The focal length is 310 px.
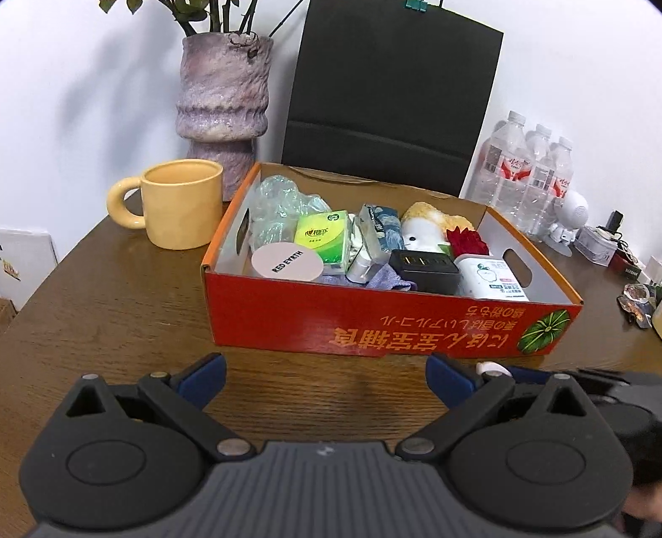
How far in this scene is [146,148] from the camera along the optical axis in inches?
17.86

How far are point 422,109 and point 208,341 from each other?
350mm

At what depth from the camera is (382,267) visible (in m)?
0.261

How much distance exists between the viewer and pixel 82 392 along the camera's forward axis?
0.067 meters

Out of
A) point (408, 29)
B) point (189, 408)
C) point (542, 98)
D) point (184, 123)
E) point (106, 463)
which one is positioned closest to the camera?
point (106, 463)

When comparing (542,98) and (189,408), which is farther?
(542,98)

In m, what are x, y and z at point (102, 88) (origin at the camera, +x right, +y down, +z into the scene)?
(-0.403, -0.325, 0.378)

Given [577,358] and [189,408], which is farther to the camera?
[577,358]

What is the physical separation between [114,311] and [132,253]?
0.092m

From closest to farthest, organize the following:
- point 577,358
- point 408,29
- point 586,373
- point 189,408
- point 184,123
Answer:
point 189,408 < point 586,373 < point 577,358 < point 408,29 < point 184,123

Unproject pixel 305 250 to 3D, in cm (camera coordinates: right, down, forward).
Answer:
(-2.0, -1.5, 24.6)

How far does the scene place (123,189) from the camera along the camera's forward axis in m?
0.279

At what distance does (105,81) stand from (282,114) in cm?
34.3

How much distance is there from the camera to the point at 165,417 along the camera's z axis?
0.069 m

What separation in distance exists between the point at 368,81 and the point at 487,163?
0.887 ft

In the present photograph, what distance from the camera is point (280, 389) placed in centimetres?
19.7

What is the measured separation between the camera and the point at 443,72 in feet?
1.040

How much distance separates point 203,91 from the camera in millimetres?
313

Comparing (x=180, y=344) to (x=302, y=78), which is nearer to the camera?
(x=180, y=344)

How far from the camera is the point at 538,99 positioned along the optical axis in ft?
1.372

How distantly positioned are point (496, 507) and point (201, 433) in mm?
64

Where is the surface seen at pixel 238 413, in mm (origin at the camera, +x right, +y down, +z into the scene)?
(-57, 89, 175)

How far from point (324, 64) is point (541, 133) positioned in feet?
1.323
